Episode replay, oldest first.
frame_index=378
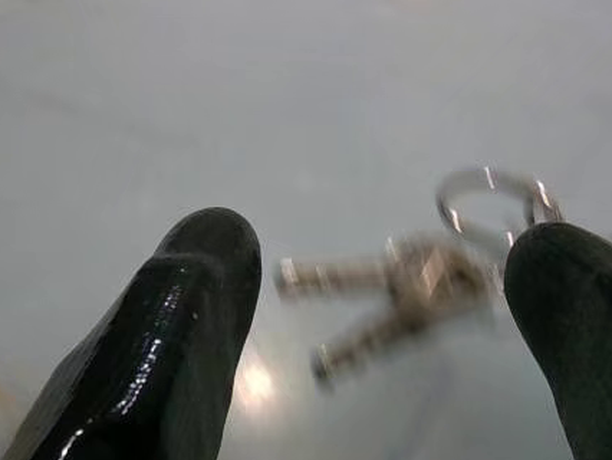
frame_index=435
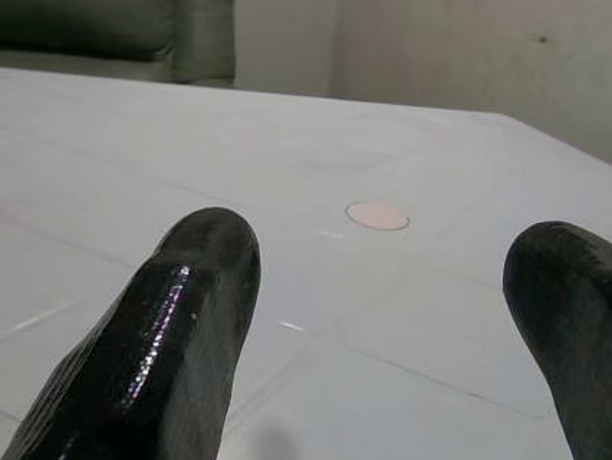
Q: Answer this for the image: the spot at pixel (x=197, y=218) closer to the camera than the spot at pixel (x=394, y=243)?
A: Yes.
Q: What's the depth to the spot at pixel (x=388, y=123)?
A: Roughly 784 mm.
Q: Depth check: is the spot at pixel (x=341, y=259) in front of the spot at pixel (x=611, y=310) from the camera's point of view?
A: No.
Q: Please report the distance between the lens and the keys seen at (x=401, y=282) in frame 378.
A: Roughly 168 mm.
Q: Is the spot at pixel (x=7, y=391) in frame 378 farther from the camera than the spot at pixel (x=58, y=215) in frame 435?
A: No.
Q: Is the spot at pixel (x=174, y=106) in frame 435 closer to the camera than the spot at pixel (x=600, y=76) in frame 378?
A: No.
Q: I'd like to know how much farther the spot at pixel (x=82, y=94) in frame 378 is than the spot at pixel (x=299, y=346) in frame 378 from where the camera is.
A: Roughly 116 mm.
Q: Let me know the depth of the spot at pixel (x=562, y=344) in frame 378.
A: Roughly 84 mm.
